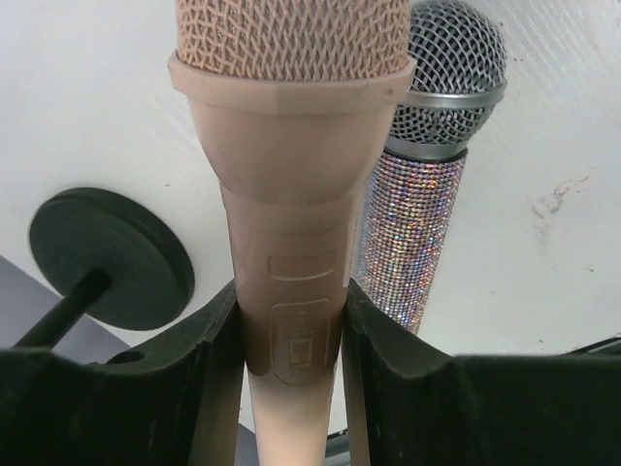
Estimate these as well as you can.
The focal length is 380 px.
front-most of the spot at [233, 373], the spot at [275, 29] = The spot at [275, 29].
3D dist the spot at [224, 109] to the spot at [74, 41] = 17 cm.
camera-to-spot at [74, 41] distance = 19 cm.
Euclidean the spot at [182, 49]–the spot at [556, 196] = 18 cm.
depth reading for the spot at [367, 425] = 7 cm.
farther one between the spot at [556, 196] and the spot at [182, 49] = The spot at [556, 196].
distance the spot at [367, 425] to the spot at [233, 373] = 5 cm.
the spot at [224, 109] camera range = 7 cm.
